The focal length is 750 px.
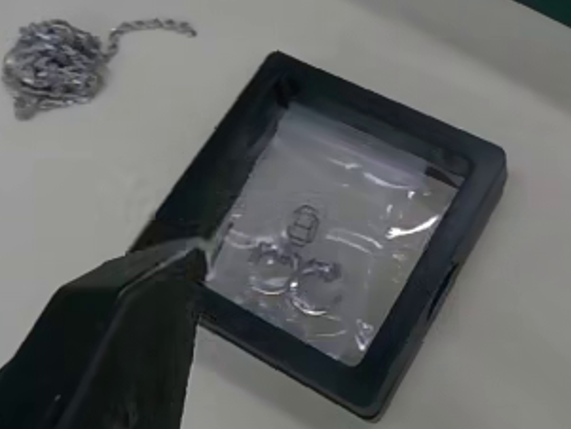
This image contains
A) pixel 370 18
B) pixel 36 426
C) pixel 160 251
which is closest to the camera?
pixel 36 426

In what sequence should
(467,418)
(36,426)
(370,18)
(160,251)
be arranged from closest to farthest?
1. (36,426)
2. (160,251)
3. (467,418)
4. (370,18)

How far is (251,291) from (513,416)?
0.224 feet

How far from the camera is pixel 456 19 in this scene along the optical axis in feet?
0.701

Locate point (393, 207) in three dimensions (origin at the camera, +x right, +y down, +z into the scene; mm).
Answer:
(27, -2, 187)

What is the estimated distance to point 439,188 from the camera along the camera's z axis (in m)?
0.186

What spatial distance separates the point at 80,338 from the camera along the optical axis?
0.072 metres

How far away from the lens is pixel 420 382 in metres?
0.175

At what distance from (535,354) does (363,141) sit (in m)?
0.069

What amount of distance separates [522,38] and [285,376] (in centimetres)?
11.4

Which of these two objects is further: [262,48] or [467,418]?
[262,48]

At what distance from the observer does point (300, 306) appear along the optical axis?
0.592 feet

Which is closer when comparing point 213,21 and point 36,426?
point 36,426

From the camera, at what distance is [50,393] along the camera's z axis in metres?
0.066

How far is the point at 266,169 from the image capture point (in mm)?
198

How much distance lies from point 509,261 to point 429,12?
8.1cm

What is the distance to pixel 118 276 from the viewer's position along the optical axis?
0.084m

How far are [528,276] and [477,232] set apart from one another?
17 mm

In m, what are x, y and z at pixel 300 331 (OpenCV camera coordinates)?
(0.004, 0.027, 0.177)

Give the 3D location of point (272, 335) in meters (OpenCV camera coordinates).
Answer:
(-0.003, 0.027, 0.174)

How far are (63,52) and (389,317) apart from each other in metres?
0.128

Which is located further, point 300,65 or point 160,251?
point 300,65

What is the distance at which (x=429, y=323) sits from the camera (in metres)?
0.178
